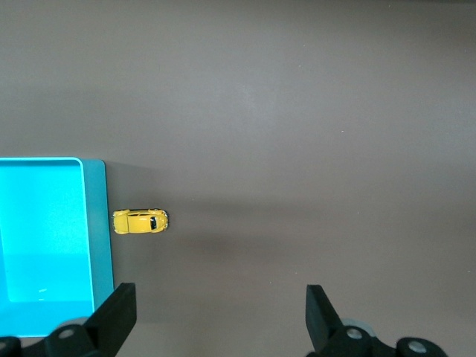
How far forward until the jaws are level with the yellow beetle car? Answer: 39.0 cm.
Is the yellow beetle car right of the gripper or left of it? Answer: Left.
